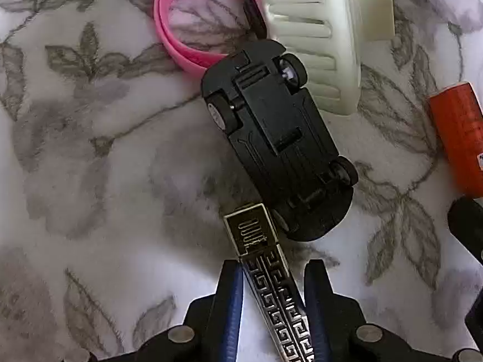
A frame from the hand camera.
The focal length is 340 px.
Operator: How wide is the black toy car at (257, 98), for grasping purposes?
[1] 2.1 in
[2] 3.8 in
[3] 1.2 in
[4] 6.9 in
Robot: 3
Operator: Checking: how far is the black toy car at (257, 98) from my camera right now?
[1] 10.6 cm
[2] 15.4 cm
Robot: 1
